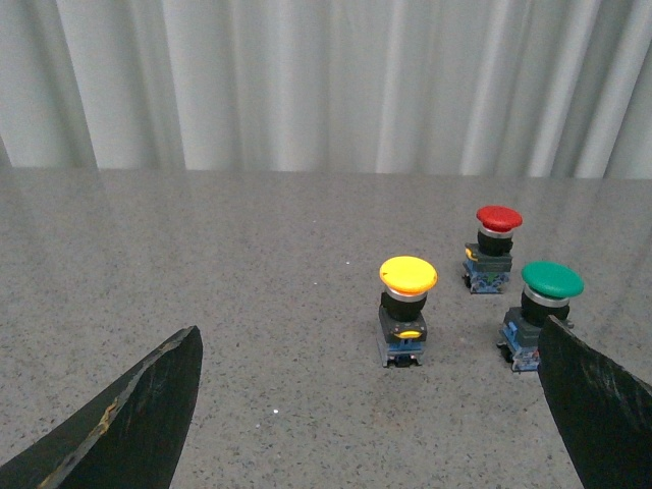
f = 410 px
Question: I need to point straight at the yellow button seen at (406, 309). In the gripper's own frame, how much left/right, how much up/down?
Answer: 4.6 cm right, then 10.3 cm down.

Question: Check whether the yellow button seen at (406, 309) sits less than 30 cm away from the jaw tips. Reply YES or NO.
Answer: YES.

